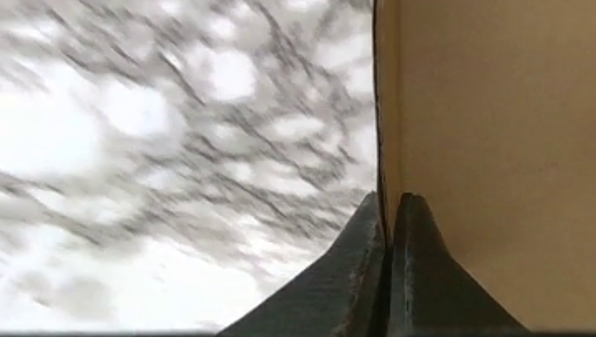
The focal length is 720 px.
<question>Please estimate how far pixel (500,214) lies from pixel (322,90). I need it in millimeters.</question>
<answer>Close to 92mm.</answer>
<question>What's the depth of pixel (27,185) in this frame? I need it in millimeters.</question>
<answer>Somewhere near 331mm.</answer>
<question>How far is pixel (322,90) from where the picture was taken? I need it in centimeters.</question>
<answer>Approximately 26.5cm.</answer>
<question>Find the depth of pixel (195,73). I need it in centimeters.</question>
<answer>The camera is 28.4cm from pixel (195,73).</answer>
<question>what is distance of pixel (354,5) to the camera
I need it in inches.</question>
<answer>9.9in, roughly.</answer>
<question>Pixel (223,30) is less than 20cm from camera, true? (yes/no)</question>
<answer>no</answer>
